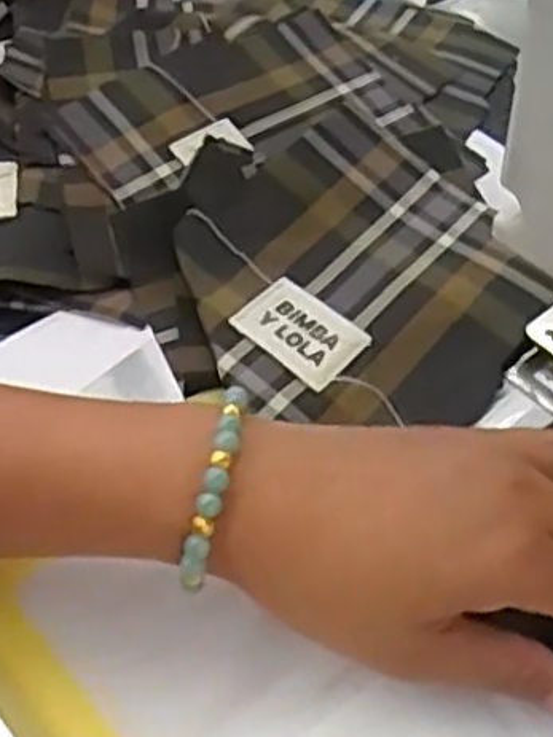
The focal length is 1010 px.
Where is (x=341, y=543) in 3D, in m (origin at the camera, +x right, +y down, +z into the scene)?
(0.019, 0.051, 0.295)

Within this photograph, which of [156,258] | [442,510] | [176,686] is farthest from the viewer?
[156,258]

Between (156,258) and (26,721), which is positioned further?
(156,258)

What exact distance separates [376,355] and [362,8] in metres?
0.30

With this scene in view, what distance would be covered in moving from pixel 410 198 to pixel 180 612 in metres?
0.22

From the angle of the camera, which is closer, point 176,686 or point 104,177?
point 176,686

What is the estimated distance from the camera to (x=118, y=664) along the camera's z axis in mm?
337

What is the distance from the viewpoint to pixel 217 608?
0.35 metres

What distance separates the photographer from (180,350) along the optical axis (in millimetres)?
415

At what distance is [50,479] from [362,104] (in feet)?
0.99

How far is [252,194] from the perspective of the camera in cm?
44.5

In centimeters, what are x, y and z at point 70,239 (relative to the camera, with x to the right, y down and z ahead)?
(-8.9, -5.6, 43.9)

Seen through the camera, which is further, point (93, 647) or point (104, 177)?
point (104, 177)

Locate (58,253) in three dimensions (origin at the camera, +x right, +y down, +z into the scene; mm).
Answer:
(-94, -50, 437)

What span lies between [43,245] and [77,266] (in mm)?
18

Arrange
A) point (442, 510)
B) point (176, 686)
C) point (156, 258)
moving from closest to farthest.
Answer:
point (442, 510) → point (176, 686) → point (156, 258)

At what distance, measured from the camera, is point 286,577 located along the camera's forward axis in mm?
297

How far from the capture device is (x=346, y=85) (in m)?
0.53

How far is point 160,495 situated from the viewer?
29.8 cm

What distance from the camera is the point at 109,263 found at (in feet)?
1.43

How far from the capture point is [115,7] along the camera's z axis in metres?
0.58

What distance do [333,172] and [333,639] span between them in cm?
22.9

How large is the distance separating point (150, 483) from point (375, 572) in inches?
2.75
